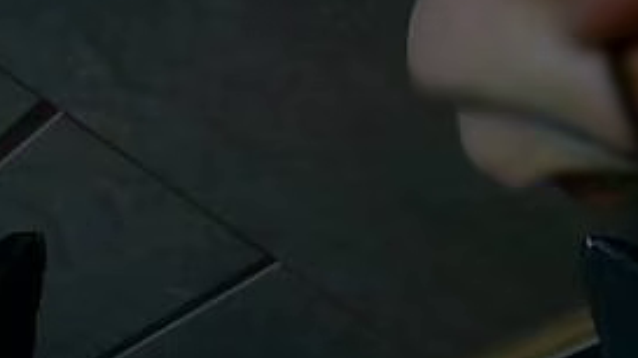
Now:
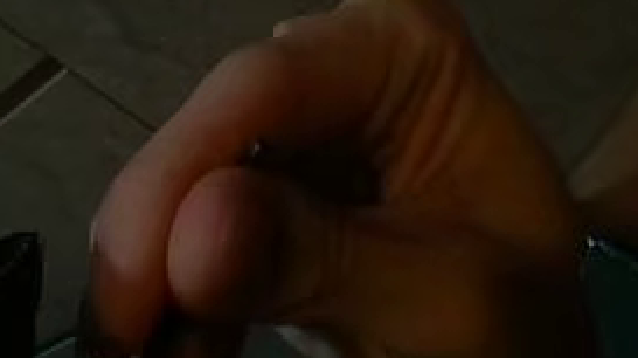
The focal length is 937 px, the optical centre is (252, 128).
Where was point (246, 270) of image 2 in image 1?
moved
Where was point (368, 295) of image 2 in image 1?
moved
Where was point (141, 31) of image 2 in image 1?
[133, 73]
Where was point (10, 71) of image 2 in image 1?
[6, 114]
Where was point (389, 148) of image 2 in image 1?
moved
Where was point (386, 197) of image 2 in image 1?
moved
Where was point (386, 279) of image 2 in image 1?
moved
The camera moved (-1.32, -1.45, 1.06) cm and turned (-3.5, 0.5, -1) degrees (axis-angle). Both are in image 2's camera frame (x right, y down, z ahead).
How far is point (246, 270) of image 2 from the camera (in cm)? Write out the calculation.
Same point in image 1: it moved, so can't triangulate
Depth by eye ~ 12.0 cm
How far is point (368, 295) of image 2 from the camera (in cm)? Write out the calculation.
Same point in image 1: it moved, so can't triangulate
Depth by eye ~ 14.7 cm
